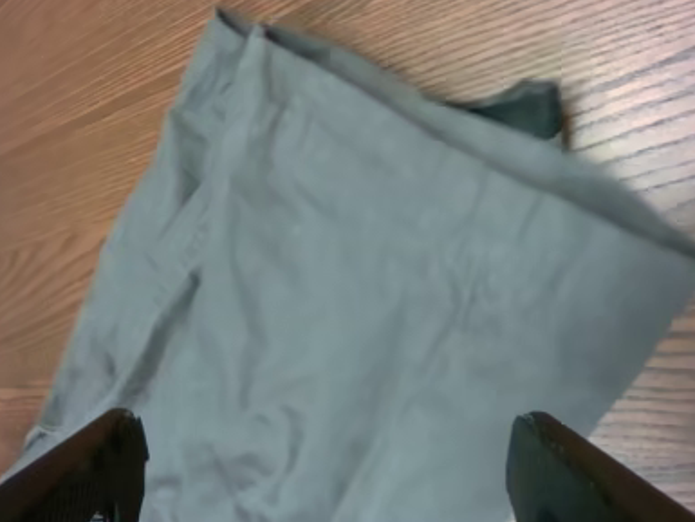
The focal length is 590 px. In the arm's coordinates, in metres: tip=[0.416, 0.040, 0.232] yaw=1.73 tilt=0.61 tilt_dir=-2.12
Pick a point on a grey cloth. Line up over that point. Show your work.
Grey cloth: at (389, 280)
Spot straight below the gripper: (541, 278)
Error right in the image ≈ -0.084 m
Error up in the image ≈ -0.007 m
Image right, in the arm's axes = (cos(yaw), sin(yaw)) = (cos(1.73), sin(1.73)) = (-0.159, 0.987)
Image up, in the arm's axes = (-sin(yaw), cos(yaw)) = (-0.987, -0.159)
Move = error right × image right + error up × image up = -0.084 × (-0.159, 0.987) + (-0.007) × (-0.987, -0.159) = (0.020, -0.082) m
New position = tip + move = (0.416, 0.040) + (0.020, -0.082) = (0.436, -0.042) m
Distance to move = √(0.020² + (-0.082)²) = 0.084 m
Lined up before the move (within 0.02 m)? 0.084 ≥ 0.02, so no
